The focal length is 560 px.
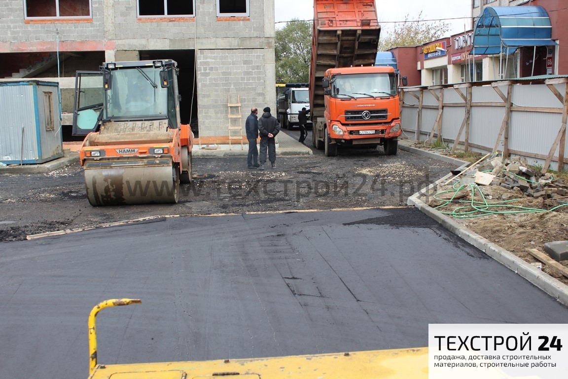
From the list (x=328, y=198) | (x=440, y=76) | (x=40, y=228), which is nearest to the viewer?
(x=40, y=228)

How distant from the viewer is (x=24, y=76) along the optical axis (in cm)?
2462

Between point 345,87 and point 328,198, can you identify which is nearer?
point 328,198

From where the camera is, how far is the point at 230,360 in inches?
129

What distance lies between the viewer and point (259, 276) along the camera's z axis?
652 centimetres

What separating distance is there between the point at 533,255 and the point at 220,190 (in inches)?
301

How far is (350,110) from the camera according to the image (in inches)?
711

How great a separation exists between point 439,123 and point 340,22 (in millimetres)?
5157

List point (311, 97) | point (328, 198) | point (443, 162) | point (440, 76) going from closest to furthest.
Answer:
1. point (328, 198)
2. point (443, 162)
3. point (311, 97)
4. point (440, 76)

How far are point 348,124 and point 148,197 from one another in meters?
9.06

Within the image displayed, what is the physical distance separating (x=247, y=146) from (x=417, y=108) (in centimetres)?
752

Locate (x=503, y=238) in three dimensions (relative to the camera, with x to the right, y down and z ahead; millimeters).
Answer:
(3036, 678, 7691)

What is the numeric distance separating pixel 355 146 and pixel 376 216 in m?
9.96

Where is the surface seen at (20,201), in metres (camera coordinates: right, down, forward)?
(-5.60, 0.26, 11.85)

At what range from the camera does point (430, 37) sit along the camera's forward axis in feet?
174

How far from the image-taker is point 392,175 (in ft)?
48.0

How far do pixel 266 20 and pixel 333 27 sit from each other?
3.52 metres

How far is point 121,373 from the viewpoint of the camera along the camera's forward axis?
3115 mm

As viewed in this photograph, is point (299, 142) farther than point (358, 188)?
Yes

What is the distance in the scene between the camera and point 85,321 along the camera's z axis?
17.5 feet

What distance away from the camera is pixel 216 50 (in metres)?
21.0

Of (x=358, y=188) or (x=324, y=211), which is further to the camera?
(x=358, y=188)

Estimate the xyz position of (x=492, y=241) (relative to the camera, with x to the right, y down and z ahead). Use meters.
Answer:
(2.85, 0.71, 7.62)
